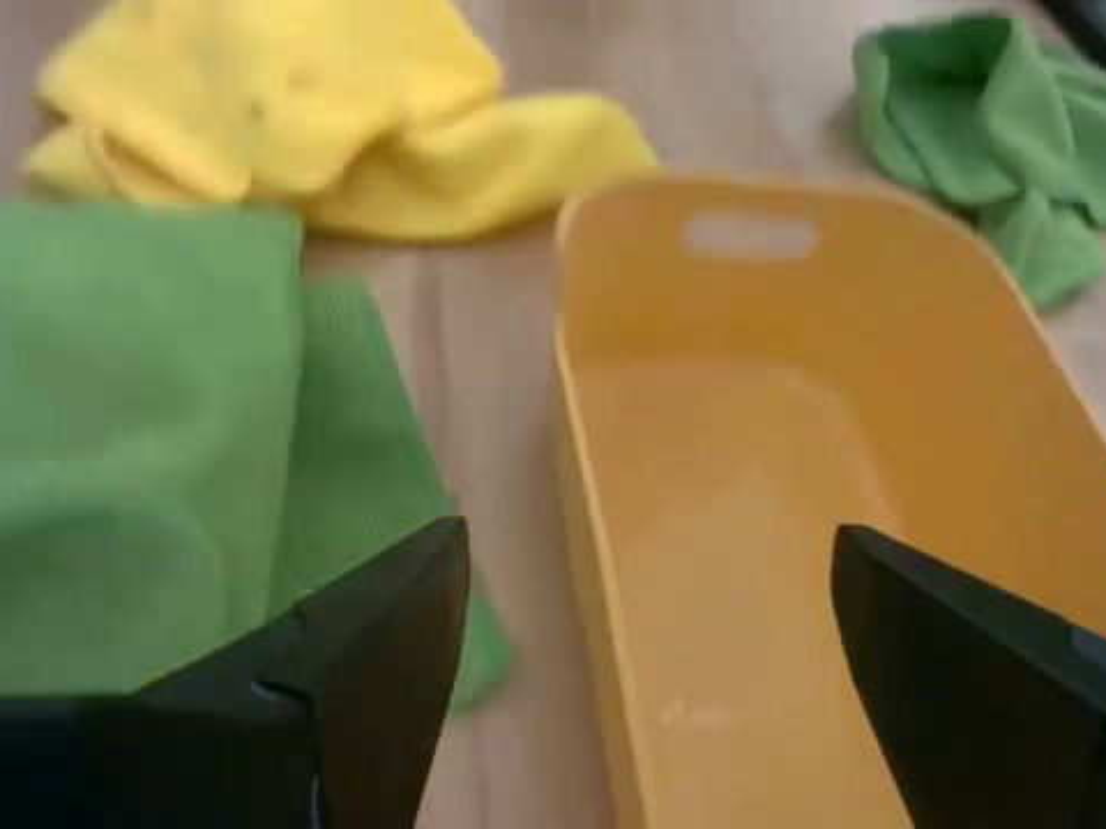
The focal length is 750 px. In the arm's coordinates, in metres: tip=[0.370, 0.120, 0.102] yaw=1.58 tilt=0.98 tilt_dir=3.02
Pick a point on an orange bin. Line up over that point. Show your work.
Orange bin: pixel (816, 383)
Spot straight below the gripper: (558, 713)
Offset right in the image ≈ 0.096 m
Offset up in the image ≈ 0.124 m
Image right, in the arm's axes = (cos(yaw), sin(yaw)) = (cos(1.58), sin(1.58)) = (-0.009, 1.000)
Image up, in the arm's axes = (-sin(yaw), cos(yaw)) = (-1.000, -0.009)
Move = offset right * image right + offset up * image up = 0.096 * (-0.009, 1.000) + 0.124 * (-1.000, -0.009) = (-0.125, 0.095) m
Goal = tip + move = (0.370, 0.120) + (-0.125, 0.095) = (0.245, 0.215) m
Length of the move = sqrt((-0.125)^2 + 0.095^2) = 0.157 m
Lined up already (within 0.02 m)? 0.157 >= 0.02, so no
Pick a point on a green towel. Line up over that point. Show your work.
Green towel: pixel (1040, 141)
Spot straight below the gripper: (558, 713)
Offset right in the image ≈ 0.249 m
Offset up in the image ≈ 0.296 m
Image right, in the arm's axes = (cos(yaw), sin(yaw)) = (cos(1.58), sin(1.58)) = (-0.009, 1.000)
Image up, in the arm's axes = (-sin(yaw), cos(yaw)) = (-1.000, -0.009)
Move = offset right * image right + offset up * image up = 0.249 * (-0.009, 1.000) + 0.296 * (-1.000, -0.009) = (-0.298, 0.246) m
Goal = tip + move = (0.370, 0.120) + (-0.298, 0.246) = (0.072, 0.366) m
Length of the move = sqrt((-0.298)^2 + 0.246^2) = 0.386 m
Lined up already (within 0.02 m)? 0.386 >= 0.02, so no
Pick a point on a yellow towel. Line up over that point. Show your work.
Yellow towel: pixel (309, 104)
Spot straight below the gripper: (558, 713)
Offset right in the image ≈ -0.095 m
Offset up in the image ≈ 0.182 m
Image right, in the arm's axes = (cos(yaw), sin(yaw)) = (cos(1.58), sin(1.58)) = (-0.009, 1.000)
Image up, in the arm's axes = (-sin(yaw), cos(yaw)) = (-1.000, -0.009)
Move = offset right * image right + offset up * image up = -0.095 * (-0.009, 1.000) + 0.182 * (-1.000, -0.009) = (-0.181, -0.097) m
Goal = tip + move = (0.370, 0.120) + (-0.181, -0.097) = (0.189, 0.023) m
Length of the move = sqrt((-0.181)^2 + (-0.097)^2) = 0.205 m
Lined up already (within 0.02 m)? 0.205 >= 0.02, so no
